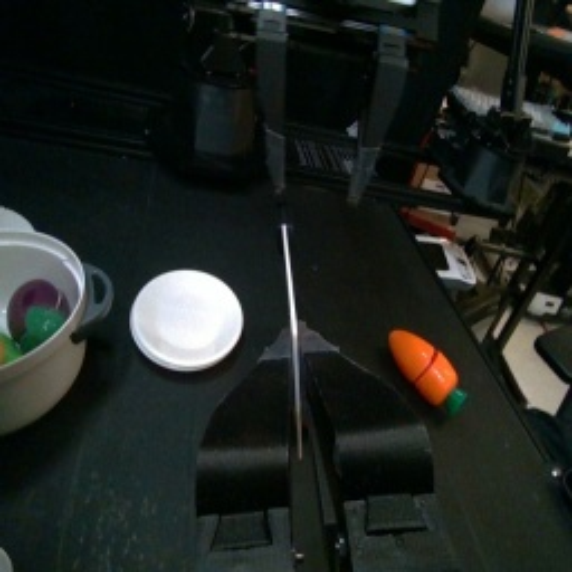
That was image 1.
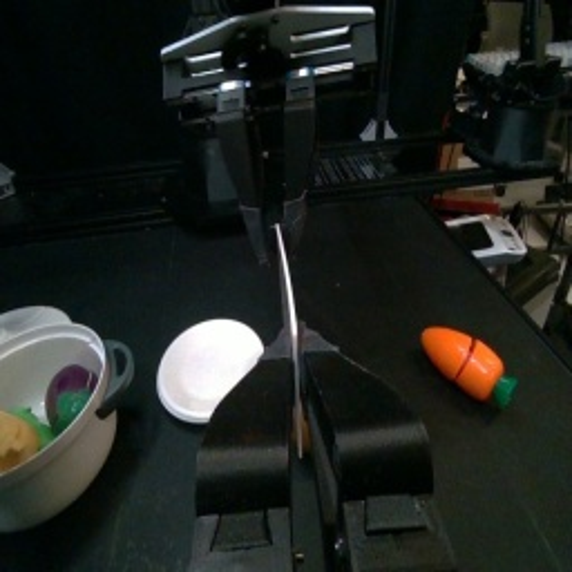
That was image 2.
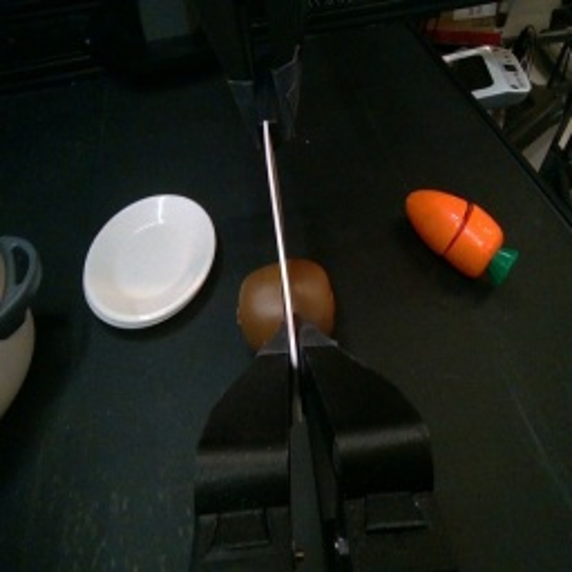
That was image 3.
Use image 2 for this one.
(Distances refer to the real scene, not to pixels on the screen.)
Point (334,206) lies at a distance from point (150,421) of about 38.0 cm.
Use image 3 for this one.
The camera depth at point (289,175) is 32.1 cm.
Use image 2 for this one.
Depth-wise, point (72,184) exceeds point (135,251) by 14.2 cm.
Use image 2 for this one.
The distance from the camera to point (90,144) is 66.6 cm.
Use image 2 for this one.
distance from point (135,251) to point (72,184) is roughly 25.3 cm
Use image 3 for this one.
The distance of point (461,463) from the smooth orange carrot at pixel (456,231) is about 11.4 cm.
